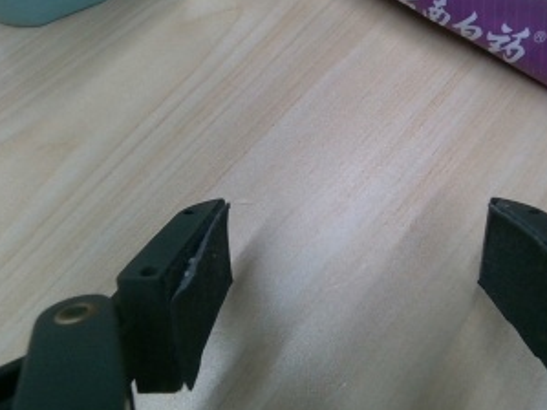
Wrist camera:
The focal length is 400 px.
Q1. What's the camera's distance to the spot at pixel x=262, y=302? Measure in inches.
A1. 4 in

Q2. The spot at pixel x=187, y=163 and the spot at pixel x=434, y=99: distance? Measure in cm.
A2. 8 cm

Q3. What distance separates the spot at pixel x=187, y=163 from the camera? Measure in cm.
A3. 13 cm

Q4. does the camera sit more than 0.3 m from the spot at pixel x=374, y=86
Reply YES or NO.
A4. NO

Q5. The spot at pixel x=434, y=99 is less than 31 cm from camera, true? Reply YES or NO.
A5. YES

